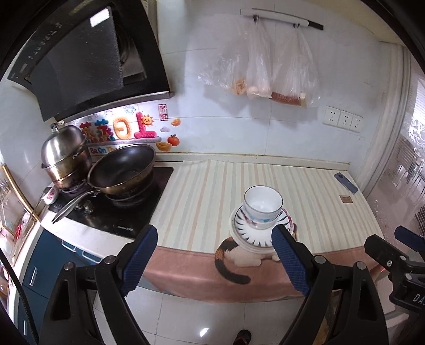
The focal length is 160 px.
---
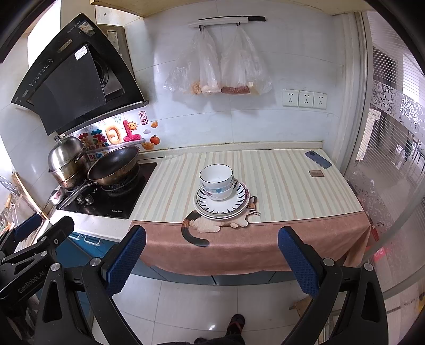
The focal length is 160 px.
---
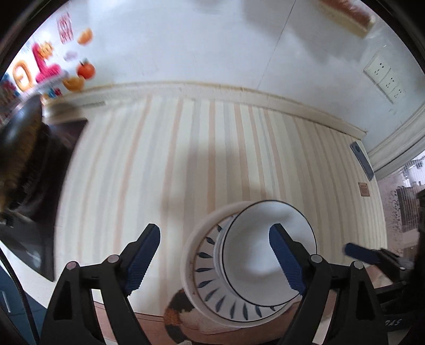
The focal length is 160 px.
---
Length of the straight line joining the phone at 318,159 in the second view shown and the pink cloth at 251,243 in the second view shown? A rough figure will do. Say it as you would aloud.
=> fifty-eight centimetres
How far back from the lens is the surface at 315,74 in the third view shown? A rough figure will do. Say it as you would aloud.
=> twenty-seven centimetres
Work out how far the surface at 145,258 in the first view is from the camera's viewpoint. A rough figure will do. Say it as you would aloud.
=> nine centimetres
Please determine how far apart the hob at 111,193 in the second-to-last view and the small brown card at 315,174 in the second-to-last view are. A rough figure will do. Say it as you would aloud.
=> ninety-five centimetres
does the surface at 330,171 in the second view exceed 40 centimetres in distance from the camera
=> yes
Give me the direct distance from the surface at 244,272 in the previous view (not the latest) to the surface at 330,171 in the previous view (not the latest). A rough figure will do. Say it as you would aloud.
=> sixty centimetres
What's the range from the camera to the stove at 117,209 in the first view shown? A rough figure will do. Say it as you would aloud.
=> fifty-four centimetres
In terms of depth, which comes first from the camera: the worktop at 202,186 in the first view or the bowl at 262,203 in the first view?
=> the bowl
